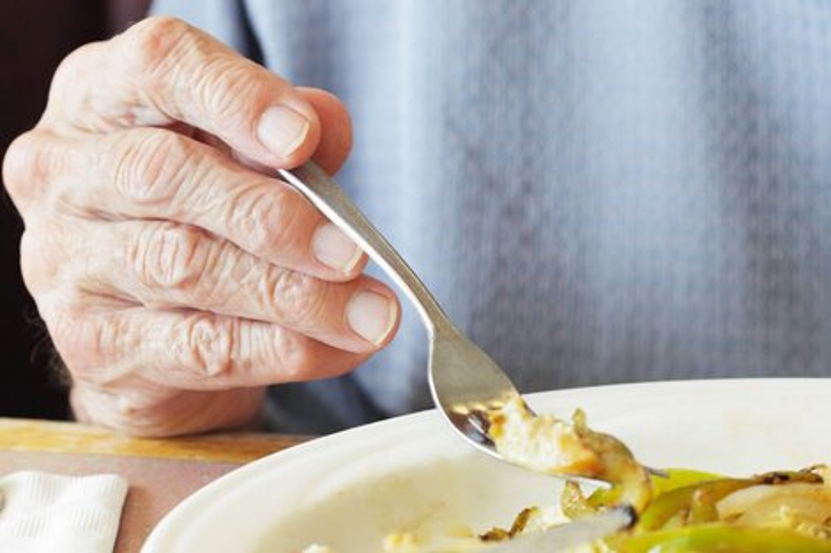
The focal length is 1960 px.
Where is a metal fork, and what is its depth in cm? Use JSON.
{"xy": [448, 347], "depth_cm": 54.9}
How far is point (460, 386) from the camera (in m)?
0.547
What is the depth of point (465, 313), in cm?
75.0
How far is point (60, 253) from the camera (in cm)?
63.7
